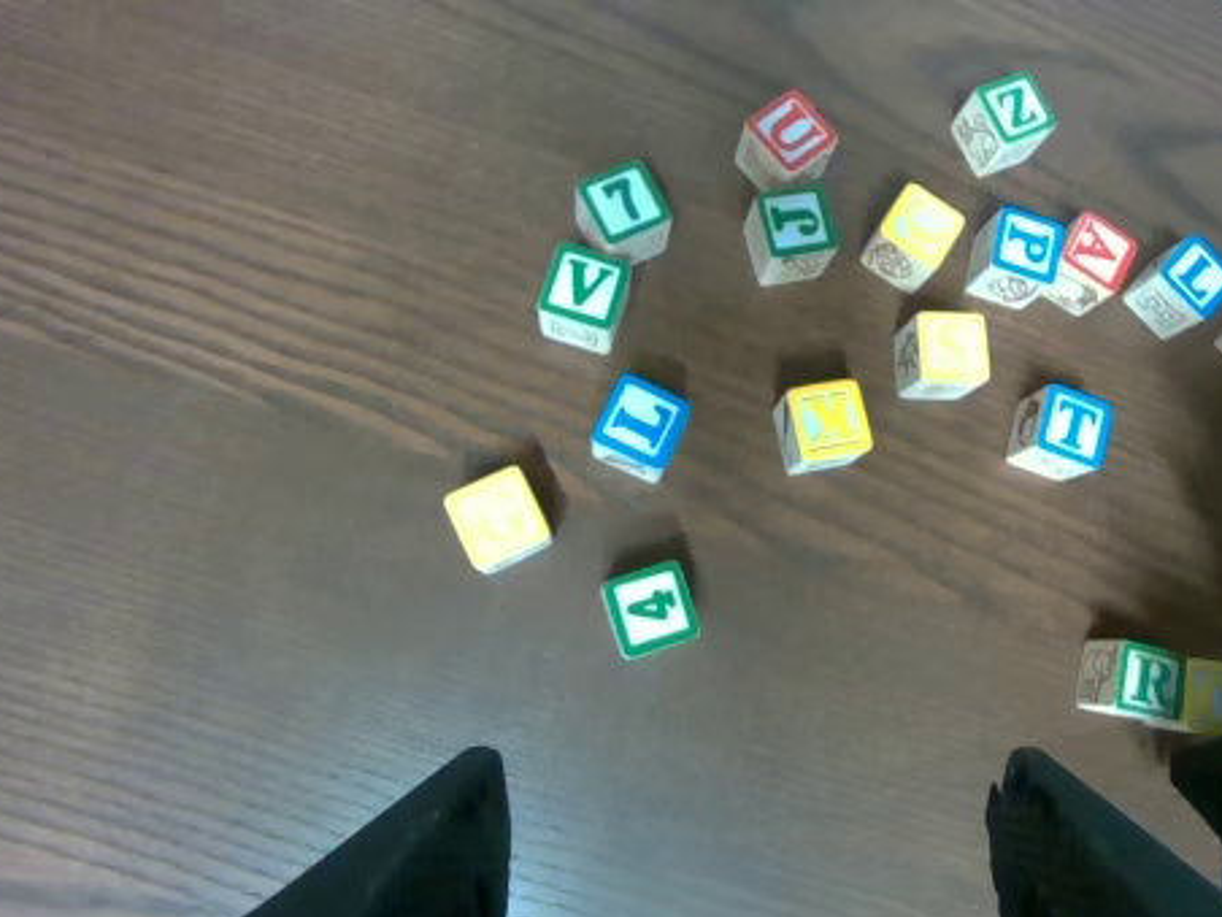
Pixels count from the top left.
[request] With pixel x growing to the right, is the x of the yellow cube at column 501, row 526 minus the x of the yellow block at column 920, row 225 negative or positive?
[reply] negative
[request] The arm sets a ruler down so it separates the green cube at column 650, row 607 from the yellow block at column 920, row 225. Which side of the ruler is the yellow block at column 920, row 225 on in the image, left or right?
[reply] right
